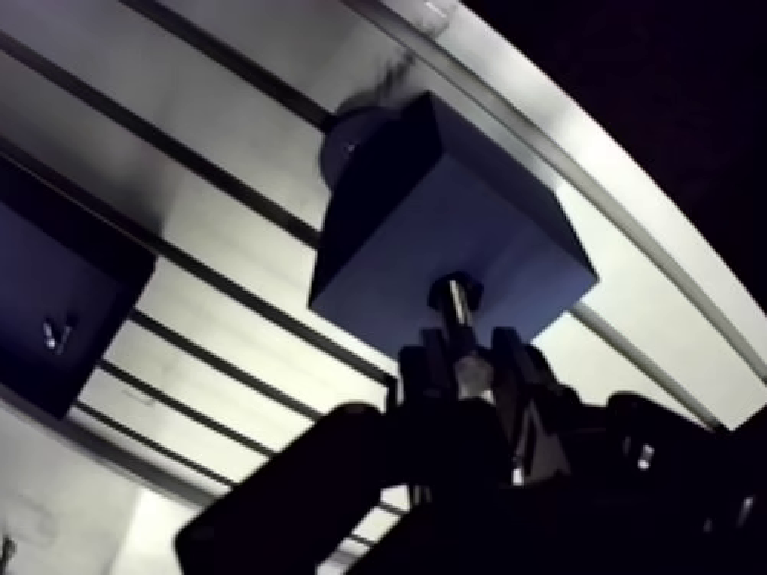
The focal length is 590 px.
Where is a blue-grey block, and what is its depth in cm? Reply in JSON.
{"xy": [441, 208], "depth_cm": 18.2}
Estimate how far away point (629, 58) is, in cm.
107.3
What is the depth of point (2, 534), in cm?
45.5
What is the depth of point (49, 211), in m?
0.246
